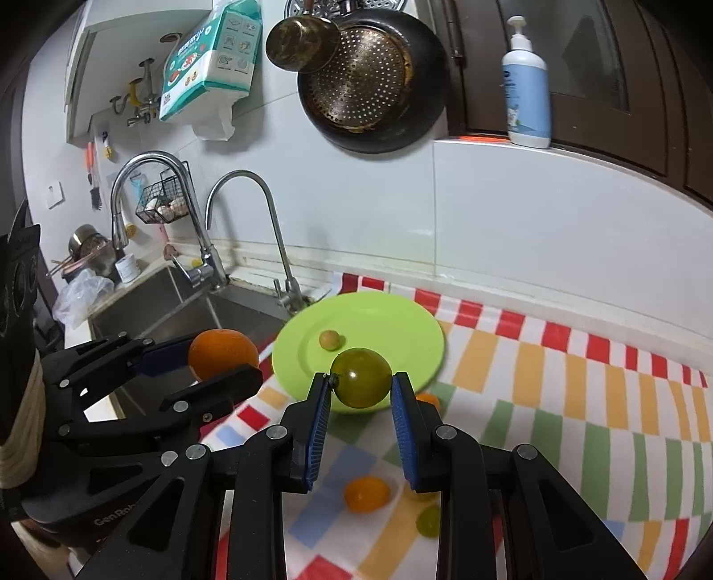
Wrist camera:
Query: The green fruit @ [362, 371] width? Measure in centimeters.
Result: 2.4cm
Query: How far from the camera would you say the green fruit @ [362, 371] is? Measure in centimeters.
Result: 11.4cm
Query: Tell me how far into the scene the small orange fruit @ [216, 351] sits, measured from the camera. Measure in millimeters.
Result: 127mm
